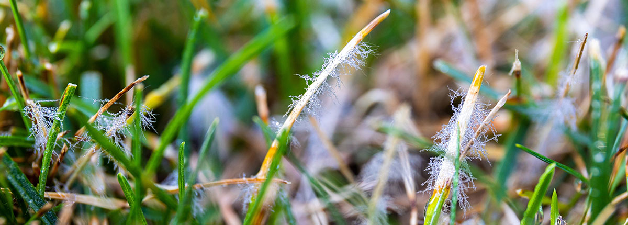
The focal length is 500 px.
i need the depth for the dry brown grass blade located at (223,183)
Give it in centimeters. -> 8.0 cm
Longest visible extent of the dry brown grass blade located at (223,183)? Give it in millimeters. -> 21 mm
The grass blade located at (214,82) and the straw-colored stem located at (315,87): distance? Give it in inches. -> 1.3 in
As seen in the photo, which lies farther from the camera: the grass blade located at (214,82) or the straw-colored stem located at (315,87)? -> the grass blade
